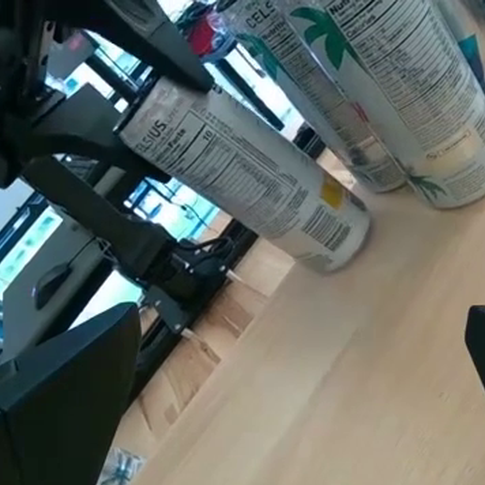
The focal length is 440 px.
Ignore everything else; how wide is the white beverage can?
About 5.1 cm, judging by the image.
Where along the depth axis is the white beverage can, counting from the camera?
22.4 cm.
